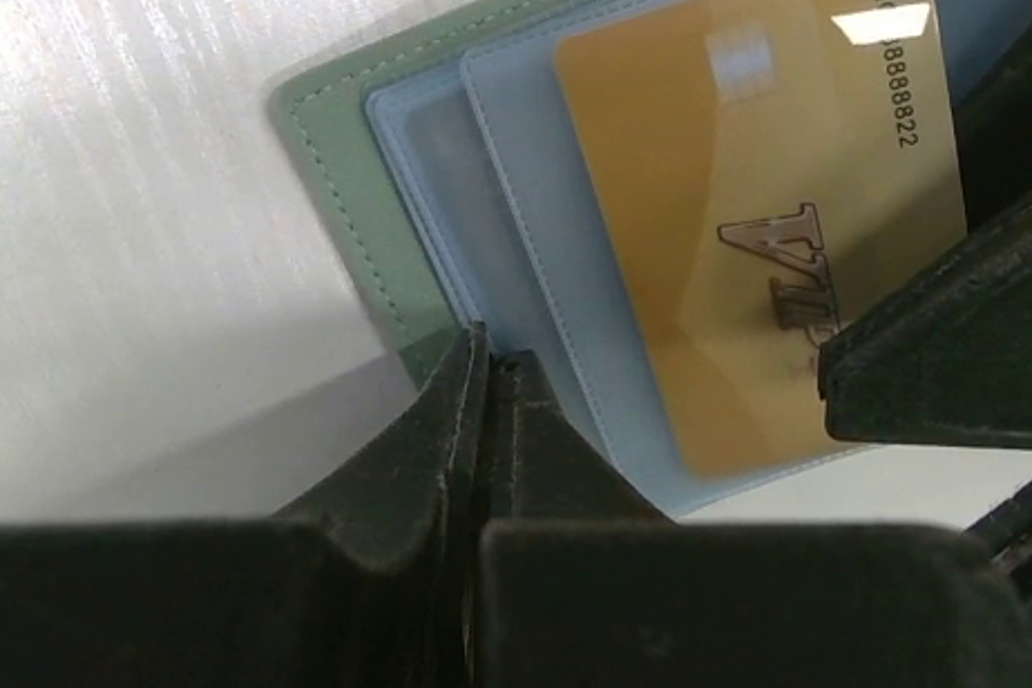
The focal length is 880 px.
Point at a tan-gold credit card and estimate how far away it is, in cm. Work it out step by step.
Position in the image: (765, 117)
Endpoints: (621, 268), (958, 163)
Span in pixels = √((958 − 621)² + (268 − 163)²) = 353 px
Actual span ≈ 5.4 cm
Distance = focal length × actual span ÷ span in pixels = 880 × 5.4 ÷ 353 = 13.5 cm
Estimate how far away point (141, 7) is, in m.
0.12
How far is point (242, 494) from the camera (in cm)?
14.0
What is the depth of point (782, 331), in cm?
14.8
